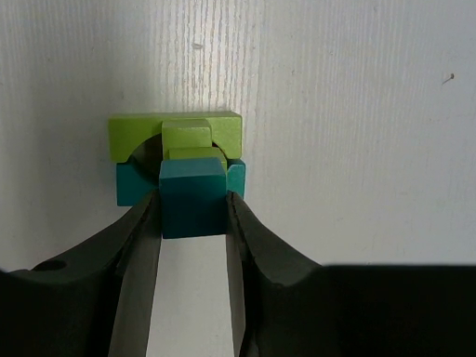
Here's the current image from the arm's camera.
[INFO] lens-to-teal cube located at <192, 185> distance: 5 in
